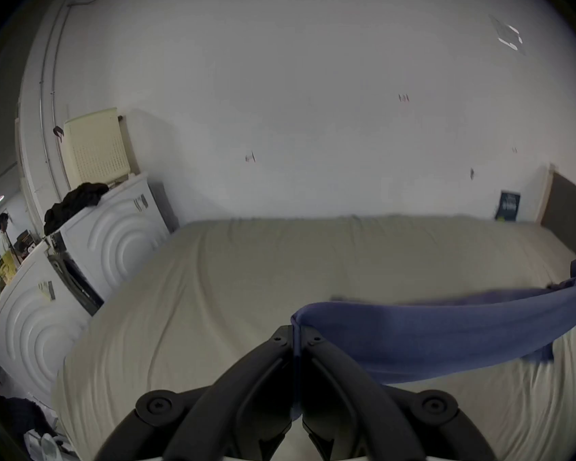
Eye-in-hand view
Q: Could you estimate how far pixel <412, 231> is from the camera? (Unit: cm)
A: around 58.4 centimeters
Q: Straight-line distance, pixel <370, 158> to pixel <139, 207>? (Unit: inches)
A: around 44.3 inches
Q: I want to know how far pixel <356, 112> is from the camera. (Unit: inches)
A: around 24.2 inches
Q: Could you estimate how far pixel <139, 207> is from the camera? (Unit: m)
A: around 0.832 meters
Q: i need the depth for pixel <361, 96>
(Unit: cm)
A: around 57.5 centimeters
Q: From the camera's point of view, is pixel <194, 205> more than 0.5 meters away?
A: yes
